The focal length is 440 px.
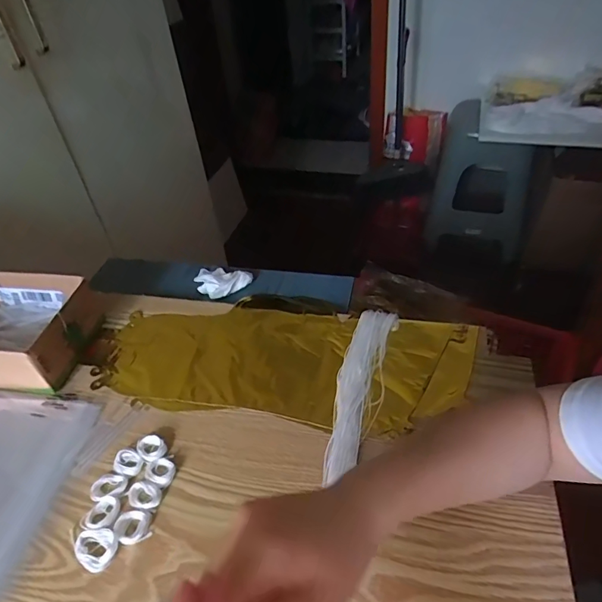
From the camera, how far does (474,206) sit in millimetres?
2153

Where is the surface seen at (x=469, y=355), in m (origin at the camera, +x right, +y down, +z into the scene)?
(0.191, 0.062, 0.505)

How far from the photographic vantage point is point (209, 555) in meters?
0.370

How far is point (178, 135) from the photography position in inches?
54.48

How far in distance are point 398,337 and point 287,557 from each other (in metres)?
0.349

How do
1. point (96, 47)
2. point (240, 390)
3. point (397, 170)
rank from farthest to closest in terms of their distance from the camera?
point (397, 170) → point (96, 47) → point (240, 390)

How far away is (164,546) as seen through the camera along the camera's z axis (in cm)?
37.5

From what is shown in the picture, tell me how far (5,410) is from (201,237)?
1125 mm

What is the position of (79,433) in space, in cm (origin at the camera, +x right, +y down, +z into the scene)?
(-23.1, 13.9, 46.4)

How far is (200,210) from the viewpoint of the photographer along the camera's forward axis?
1.538 meters

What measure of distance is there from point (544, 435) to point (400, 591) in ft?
0.534

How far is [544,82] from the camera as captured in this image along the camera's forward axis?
7.407ft

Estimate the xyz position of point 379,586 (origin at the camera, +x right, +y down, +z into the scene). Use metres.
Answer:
(0.060, 0.219, 0.341)

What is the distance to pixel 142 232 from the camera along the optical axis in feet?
4.877

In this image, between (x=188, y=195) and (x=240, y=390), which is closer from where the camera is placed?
(x=240, y=390)

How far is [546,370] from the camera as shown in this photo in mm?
892

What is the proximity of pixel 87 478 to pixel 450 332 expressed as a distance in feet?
1.368

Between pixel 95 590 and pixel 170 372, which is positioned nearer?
pixel 95 590

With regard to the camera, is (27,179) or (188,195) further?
(188,195)

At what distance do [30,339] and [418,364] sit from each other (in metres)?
0.473

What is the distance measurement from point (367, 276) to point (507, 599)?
79.3 cm

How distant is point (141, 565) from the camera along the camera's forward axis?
36.6 cm

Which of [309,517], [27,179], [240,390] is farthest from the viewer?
[27,179]
